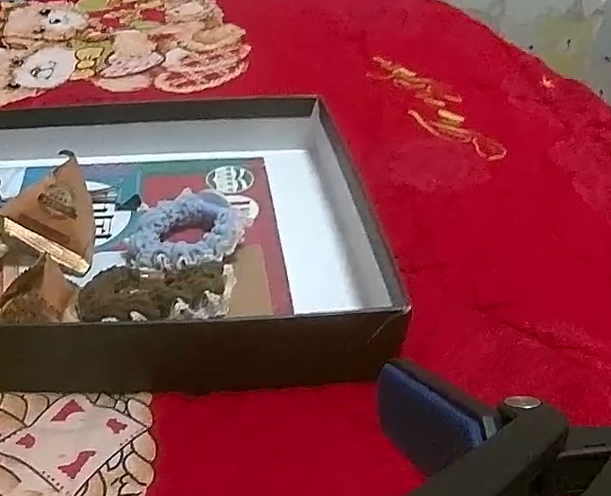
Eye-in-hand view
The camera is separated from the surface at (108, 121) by 16.9 in.
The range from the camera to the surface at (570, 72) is 52.8 in.
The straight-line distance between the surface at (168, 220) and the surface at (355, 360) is 5.4 in.
